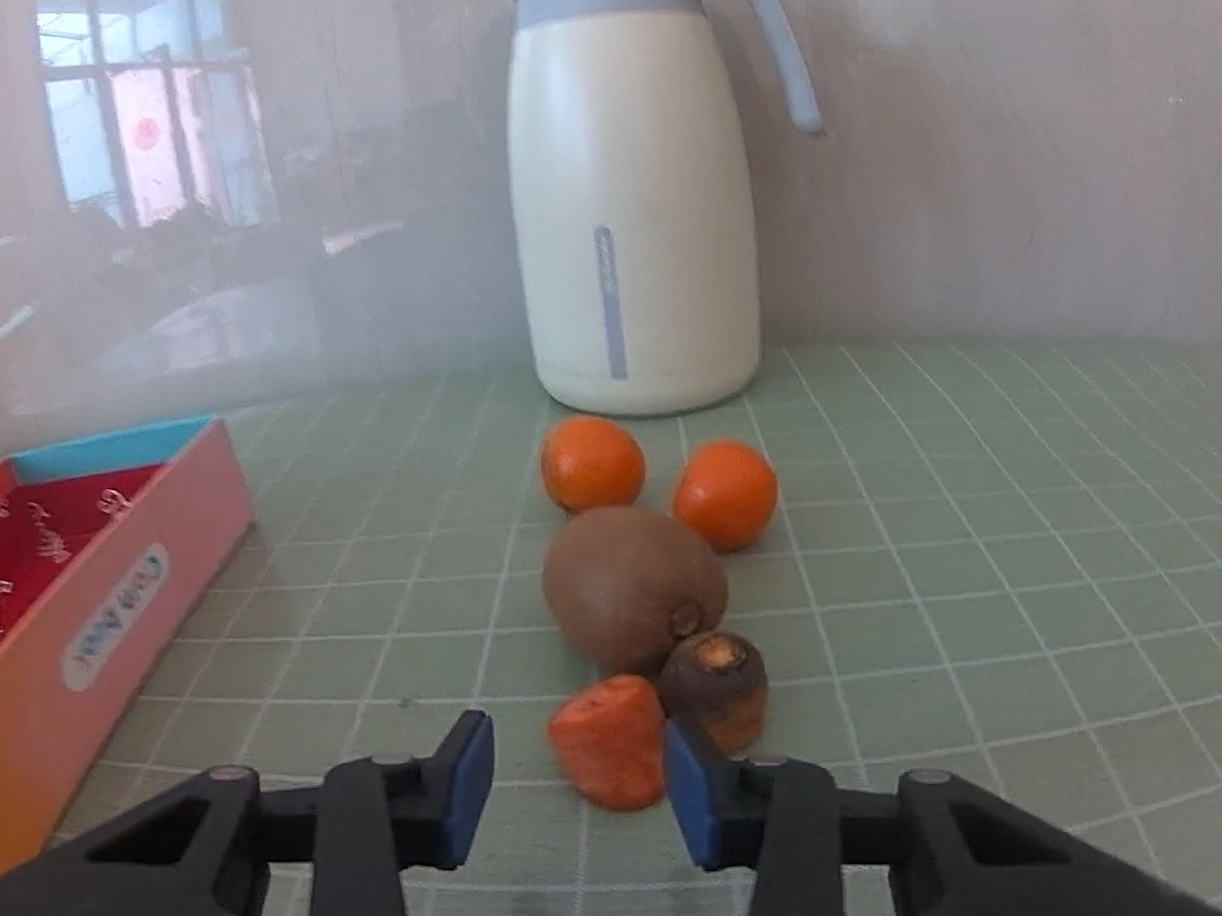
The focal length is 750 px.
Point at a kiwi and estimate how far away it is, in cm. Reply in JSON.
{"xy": [632, 583], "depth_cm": 20.6}
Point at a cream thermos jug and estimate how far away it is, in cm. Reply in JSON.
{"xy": [626, 152], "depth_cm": 31.4}
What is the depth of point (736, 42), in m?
0.368
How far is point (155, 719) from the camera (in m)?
0.228
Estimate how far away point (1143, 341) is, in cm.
42.2
